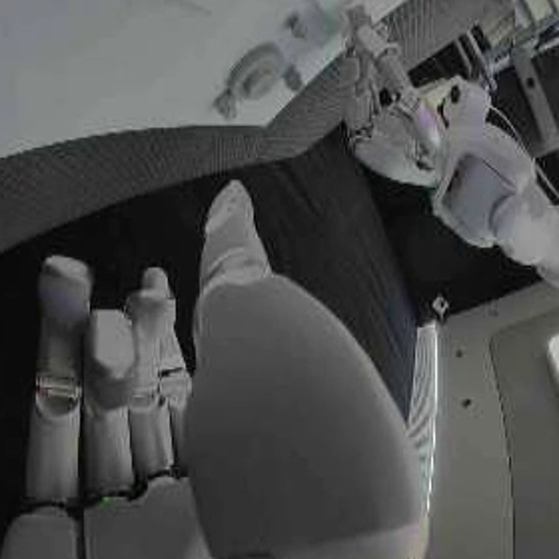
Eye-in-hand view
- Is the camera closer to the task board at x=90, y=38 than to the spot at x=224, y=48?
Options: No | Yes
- Yes
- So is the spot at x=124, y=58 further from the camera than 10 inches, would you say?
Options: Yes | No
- No
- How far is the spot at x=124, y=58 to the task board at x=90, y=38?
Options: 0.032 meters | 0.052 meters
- 0.032 meters
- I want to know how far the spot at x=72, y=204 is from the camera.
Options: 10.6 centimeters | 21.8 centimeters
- 21.8 centimeters
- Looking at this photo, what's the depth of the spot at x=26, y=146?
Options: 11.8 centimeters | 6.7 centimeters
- 11.8 centimeters
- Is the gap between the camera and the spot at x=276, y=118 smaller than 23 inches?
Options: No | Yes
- Yes
